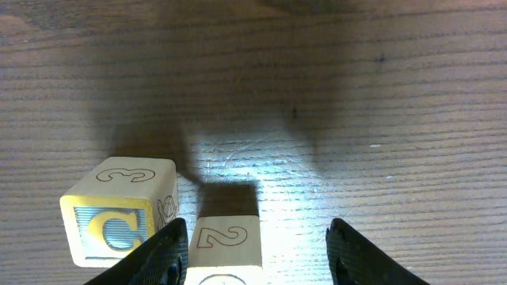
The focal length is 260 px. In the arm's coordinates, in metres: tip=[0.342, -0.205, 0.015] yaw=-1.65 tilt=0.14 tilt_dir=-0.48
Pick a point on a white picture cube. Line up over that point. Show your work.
White picture cube: at (224, 250)
Where the gripper would land: (250, 199)
Error right in the picture ≈ -0.011 m
Error up in the picture ≈ -0.009 m
Picture right, in the arm's axes = (cos(yaw), sin(yaw)) = (cos(-1.65), sin(-1.65)) = (-0.079, -0.997)
Picture up, in the arm's axes = (-sin(yaw), cos(yaw)) = (0.997, -0.079)
Move = error right * picture right + error up * picture up = -0.011 * (-0.079, -0.997) + (-0.009) * (0.997, -0.079) = (-0.008, 0.012) m
New position = tip + move = (0.342, -0.205) + (-0.008, 0.012) = (0.334, -0.193) m
Length of the move = sqrt((-0.008)^2 + 0.012^2) = 0.014 m
Lined up to begin with (within 0.02 m)? 0.014 < 0.02, so yes
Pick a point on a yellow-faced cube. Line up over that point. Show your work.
Yellow-faced cube: at (119, 205)
Where the gripper would land: (250, 199)
Error right in the picture ≈ -0.043 m
Error up in the picture ≈ 0.017 m (as if seen from straight overhead; perspective puts the point's pixel below the landing spot)
Picture right, in the arm's axes = (cos(yaw), sin(yaw)) = (cos(-1.65), sin(-1.65)) = (-0.079, -0.997)
Picture up, in the arm's axes = (-sin(yaw), cos(yaw)) = (0.997, -0.079)
Move = error right * picture right + error up * picture up = -0.043 * (-0.079, -0.997) + 0.017 * (0.997, -0.079) = (0.020, 0.042) m
New position = tip + move = (0.342, -0.205) + (0.020, 0.042) = (0.362, -0.163) m
Length of the move = sqrt(0.020^2 + 0.042^2) = 0.047 m
Lined up to begin with (within 0.02 m)? 0.047 >= 0.02, so no
